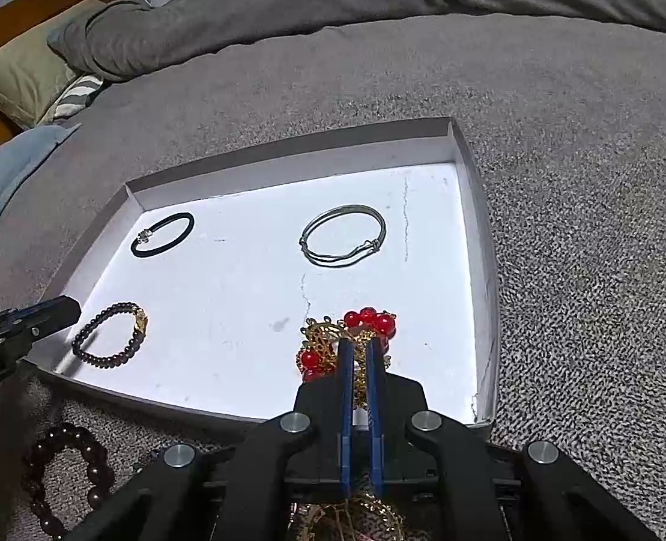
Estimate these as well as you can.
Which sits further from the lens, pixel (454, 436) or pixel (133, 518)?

That would be pixel (454, 436).

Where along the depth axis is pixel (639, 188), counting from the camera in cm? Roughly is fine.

The depth is 18 cm.

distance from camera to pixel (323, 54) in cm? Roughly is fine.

About 49 cm from the camera.

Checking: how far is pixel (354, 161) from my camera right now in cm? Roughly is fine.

Its depth is about 25 cm.

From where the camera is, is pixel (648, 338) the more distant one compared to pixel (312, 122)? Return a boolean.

False

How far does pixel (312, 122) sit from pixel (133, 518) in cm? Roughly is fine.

~34 cm

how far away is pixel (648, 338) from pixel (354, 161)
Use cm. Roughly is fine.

Roughly 21 cm.

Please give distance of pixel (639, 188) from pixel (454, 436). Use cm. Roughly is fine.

Looks like 22 cm.

